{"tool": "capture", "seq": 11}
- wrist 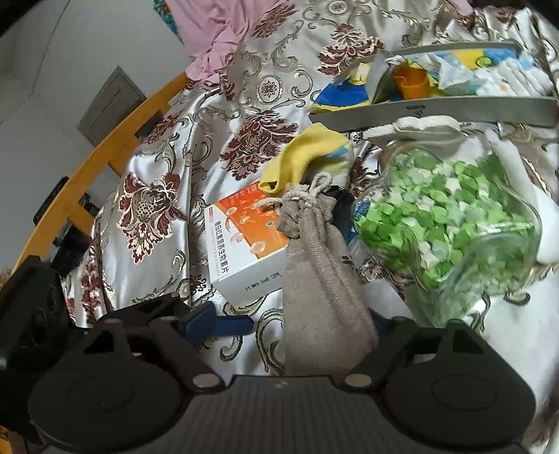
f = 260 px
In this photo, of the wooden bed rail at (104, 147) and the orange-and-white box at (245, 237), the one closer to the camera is the orange-and-white box.
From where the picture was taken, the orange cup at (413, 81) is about 10.3 in away.
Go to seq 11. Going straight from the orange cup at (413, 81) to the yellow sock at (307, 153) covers 7.8 in.
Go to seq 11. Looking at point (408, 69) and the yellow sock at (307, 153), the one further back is point (408, 69).
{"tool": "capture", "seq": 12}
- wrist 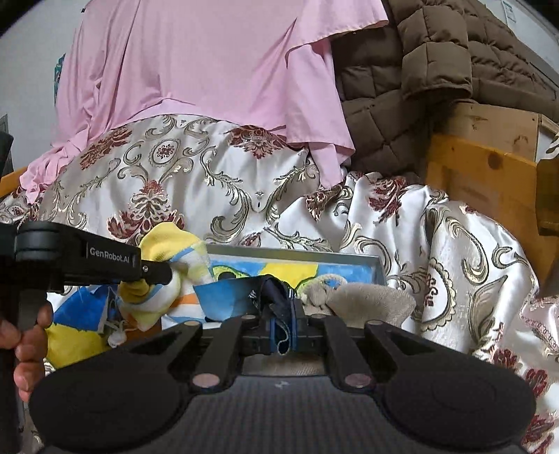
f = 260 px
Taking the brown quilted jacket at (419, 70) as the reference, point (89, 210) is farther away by 2.8 in.
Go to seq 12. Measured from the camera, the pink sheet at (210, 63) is 26.5 in away.
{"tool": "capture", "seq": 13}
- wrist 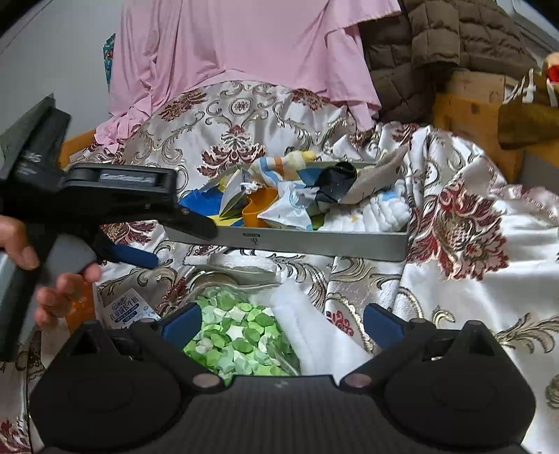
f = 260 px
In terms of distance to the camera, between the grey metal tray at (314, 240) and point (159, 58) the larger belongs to point (159, 58).
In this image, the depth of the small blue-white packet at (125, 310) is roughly 9.7 in.
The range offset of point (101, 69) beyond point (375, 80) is 11.1 in.
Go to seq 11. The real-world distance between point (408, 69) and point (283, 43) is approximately 14.4 in.
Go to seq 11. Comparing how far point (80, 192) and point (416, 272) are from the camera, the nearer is point (416, 272).
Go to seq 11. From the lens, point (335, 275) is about 5.6 in away.
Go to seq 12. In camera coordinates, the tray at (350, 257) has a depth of 12.1 in.
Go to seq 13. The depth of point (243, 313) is 8.0 in.
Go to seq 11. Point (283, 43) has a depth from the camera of 19.2 in.
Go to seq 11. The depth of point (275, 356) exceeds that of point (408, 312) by 1.2 in.
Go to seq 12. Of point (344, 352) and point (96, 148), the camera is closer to point (344, 352).
